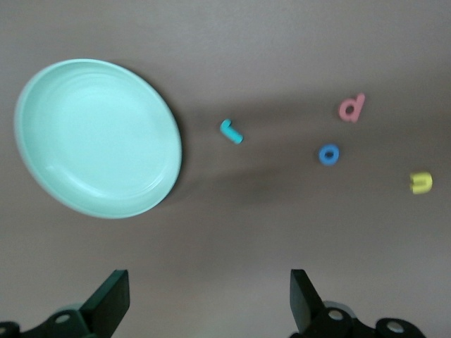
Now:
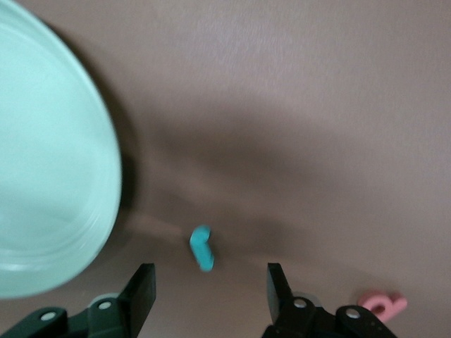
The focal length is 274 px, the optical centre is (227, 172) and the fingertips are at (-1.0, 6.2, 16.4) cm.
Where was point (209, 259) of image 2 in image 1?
[238, 136]
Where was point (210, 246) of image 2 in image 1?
[234, 128]
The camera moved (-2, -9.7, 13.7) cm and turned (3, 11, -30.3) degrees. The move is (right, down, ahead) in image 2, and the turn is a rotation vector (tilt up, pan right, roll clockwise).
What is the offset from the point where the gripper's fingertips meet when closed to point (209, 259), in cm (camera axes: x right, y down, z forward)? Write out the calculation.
In image 1: (238, 136)
Lens distortion: small
Without the rotation = (238, 136) rotated by (-3, -11, 30.3) degrees = (201, 147)
Disparity in y = 147 - 259 = -112 px
Pixels from centre = 147 - 172 = -25 px
Depth = (focal length * move down - pixels from centre * move ahead) / disparity = (274 * (-9.7) - (-25) * 13.7) / (-112) = (-2657.8 - (-342.5)) / (-112) = -2315.3 / (-112) = 20.7 cm
Right of the camera = (x - centre x) * depth / focal length = (209 - 227) * 20.7 / 274 = -1.4 cm
Down from the camera = (y - centre y) * depth / focal length = (259 - 172) * 20.7 / 274 = 6.6 cm
From the fingertips = (right, down, depth) - fingertips = (-1.4, 6.6, 20.7) - (-1.0, 6.2, 16.4) = (-0.4, 0.4, 4.3) cm
If I closed now, would that point be between the fingertips? no
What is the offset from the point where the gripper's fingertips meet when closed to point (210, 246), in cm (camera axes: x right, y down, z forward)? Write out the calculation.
In image 1: (234, 128)
Lens distortion: small
Without the rotation = (234, 128) rotated by (-3, -11, 30.3) degrees = (201, 138)
Disparity in y = 138 - 246 = -108 px
Pixels from centre = 138 - 172 = -34 px
Depth = (focal length * move down - pixels from centre * move ahead) / disparity = (274 * (-9.7) - (-34) * 13.7) / (-108) = (-2657.8 - (-465.8)) / (-108) = -2192 / (-108) = 20.3 cm
Right of the camera = (x - centre x) * depth / focal length = (210 - 227) * 20.3 / 274 = -1.3 cm
Down from the camera = (y - centre y) * depth / focal length = (246 - 172) * 20.3 / 274 = 5.5 cm
From the fingertips = (right, down, depth) - fingertips = (-1.3, 5.5, 20.3) - (-1.0, 6.2, 16.4) = (-0.3, -0.7, 3.9) cm
If I closed now, would that point be between the fingertips? no
